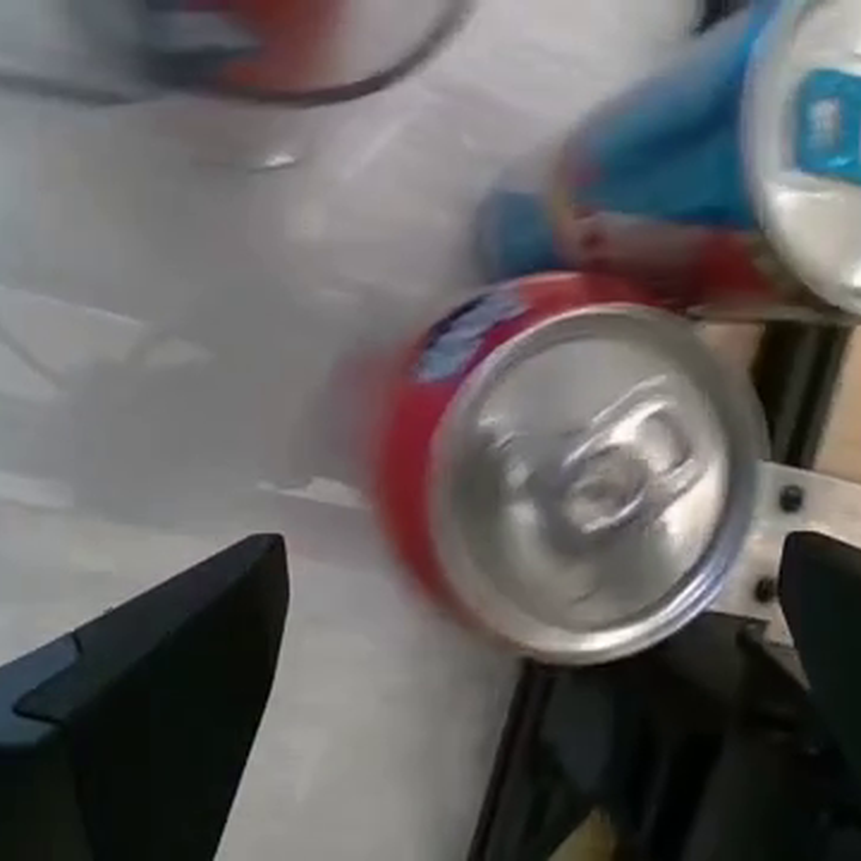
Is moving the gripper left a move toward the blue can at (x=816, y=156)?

No.

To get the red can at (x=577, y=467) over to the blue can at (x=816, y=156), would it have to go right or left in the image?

right

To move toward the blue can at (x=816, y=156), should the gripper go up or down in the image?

up

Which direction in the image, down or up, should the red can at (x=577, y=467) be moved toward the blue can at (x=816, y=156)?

up

